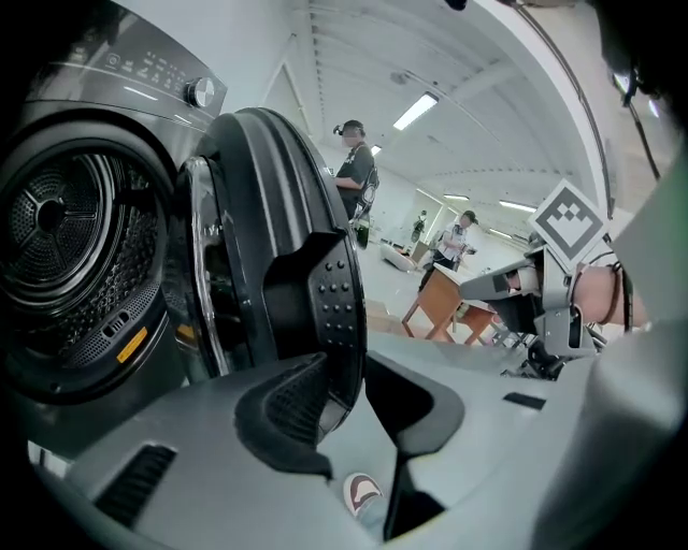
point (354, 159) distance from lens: 123.2cm.
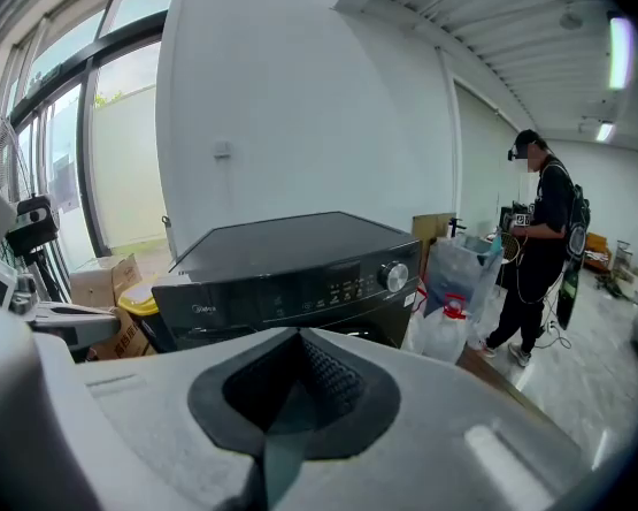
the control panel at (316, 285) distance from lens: 30.7cm.
